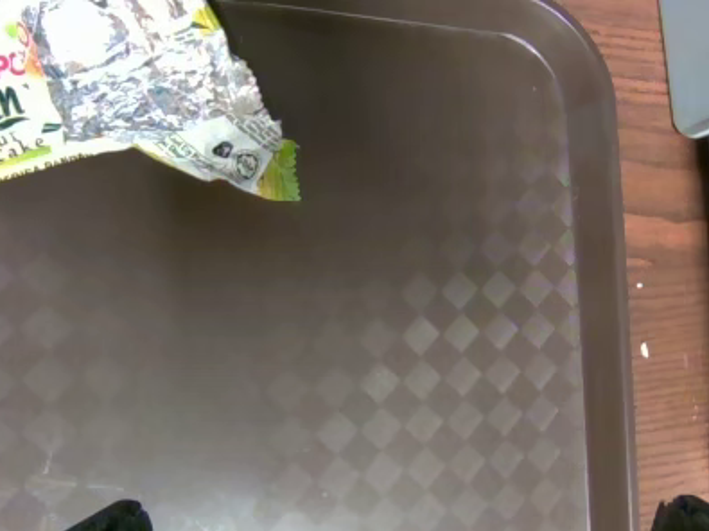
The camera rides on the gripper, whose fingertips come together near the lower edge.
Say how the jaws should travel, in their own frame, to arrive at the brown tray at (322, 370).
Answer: 1.2 inches left / 1.6 inches down / 4.8 inches forward.
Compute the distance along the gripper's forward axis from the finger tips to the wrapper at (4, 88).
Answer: 5.2 inches.
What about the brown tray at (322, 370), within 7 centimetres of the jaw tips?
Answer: No.
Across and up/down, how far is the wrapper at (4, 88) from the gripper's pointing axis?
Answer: 5.1 inches left / 2.3 inches up.
